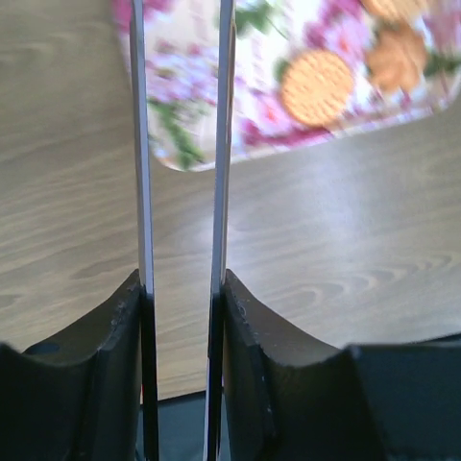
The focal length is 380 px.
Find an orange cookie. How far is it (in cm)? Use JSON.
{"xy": [317, 86], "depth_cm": 25.0}
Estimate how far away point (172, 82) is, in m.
0.261
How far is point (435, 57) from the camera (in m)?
0.254
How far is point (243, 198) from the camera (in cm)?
28.7
